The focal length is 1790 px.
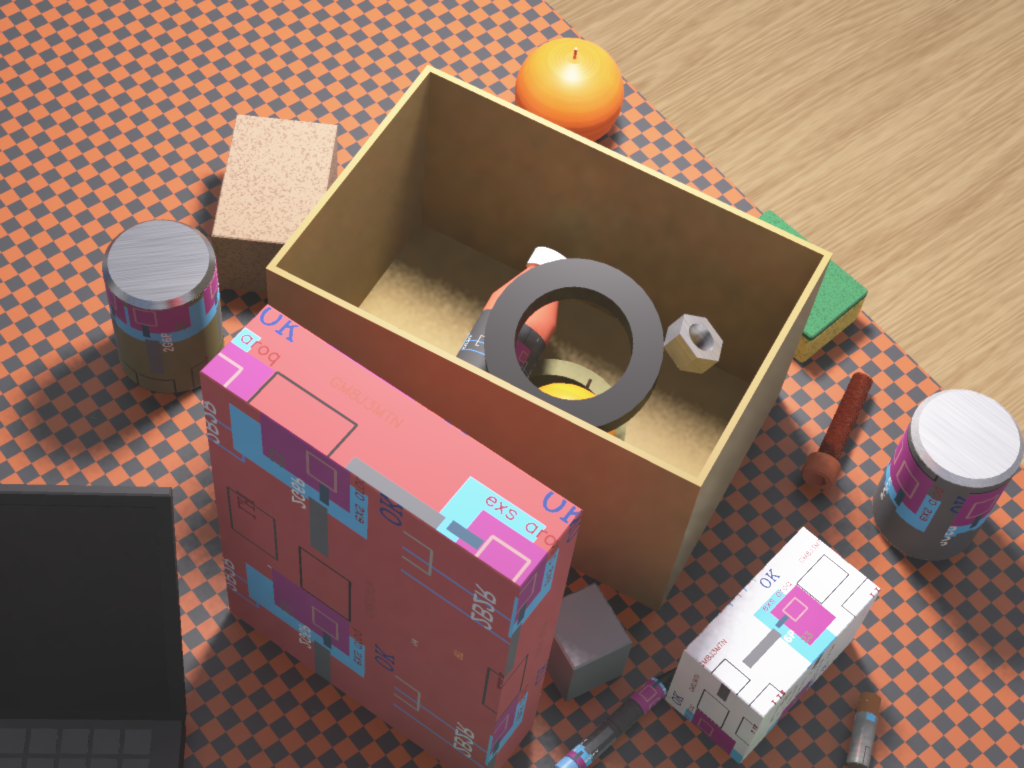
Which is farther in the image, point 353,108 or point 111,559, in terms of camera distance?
point 353,108

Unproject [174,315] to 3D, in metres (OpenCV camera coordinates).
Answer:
(-0.221, -0.045, 1.169)

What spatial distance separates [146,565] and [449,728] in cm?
20.4

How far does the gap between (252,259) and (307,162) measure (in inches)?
3.28

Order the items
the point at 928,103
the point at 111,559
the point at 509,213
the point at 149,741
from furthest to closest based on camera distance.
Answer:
the point at 928,103
the point at 509,213
the point at 149,741
the point at 111,559

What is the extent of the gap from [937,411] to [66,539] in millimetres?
553

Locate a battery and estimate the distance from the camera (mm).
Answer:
[863,730], 1138 mm

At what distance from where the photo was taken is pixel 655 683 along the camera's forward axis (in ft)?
3.756

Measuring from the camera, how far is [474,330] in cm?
120.6

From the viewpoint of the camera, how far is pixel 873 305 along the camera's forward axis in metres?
2.293

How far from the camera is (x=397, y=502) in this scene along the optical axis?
35.08 inches

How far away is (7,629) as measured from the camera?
105.4cm

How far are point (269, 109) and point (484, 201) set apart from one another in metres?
0.220

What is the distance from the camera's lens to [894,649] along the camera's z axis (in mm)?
1187

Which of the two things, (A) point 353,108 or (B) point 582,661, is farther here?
(A) point 353,108

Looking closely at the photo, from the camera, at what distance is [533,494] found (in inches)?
35.41

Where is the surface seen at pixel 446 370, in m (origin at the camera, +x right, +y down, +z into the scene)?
(-0.040, -0.008, 1.090)

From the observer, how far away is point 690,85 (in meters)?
2.474
